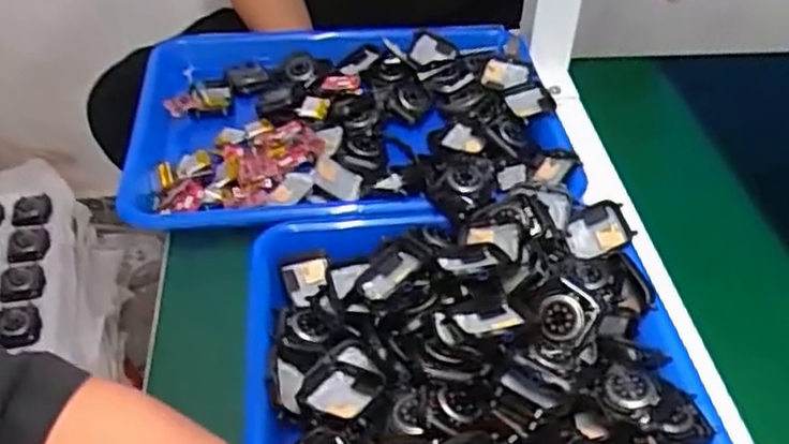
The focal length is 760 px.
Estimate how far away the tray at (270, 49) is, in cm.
62.9
